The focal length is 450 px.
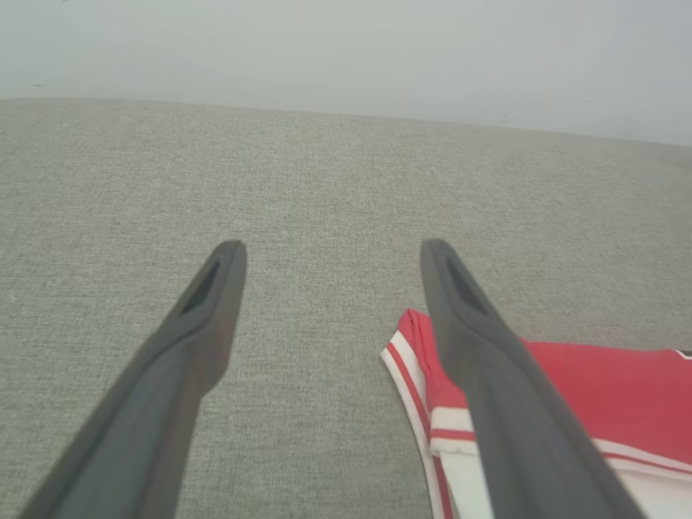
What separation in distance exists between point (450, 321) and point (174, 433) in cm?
4.9

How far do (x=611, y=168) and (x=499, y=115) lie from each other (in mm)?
258

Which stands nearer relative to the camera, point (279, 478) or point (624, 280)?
point (279, 478)

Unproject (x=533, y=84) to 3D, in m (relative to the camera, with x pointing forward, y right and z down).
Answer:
(0.590, 0.261, -0.243)

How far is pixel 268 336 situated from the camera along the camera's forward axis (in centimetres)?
22.4

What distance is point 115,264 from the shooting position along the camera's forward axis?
0.25 meters

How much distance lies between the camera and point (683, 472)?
198mm

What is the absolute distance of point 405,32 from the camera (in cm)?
53.3

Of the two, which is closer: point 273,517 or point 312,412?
point 273,517

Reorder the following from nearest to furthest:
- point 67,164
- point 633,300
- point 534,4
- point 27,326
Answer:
point 27,326 → point 633,300 → point 67,164 → point 534,4

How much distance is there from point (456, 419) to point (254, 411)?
87 millimetres

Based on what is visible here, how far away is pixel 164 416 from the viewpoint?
0.07 metres

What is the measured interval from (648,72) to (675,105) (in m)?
0.08

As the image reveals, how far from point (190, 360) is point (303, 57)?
549mm

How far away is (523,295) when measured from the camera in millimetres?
260

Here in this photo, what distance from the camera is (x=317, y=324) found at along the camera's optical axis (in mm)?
231

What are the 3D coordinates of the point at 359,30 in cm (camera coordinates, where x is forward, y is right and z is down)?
(52.8, 1.7, -28.6)

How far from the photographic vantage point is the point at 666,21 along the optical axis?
54.0 centimetres

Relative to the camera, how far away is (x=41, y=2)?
0.49 meters

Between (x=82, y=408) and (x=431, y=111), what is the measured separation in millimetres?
549

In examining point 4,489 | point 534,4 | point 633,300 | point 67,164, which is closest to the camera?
point 4,489

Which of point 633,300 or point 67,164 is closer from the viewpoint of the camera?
point 633,300

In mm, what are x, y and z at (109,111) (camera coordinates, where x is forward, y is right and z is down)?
(396, -217, -136)
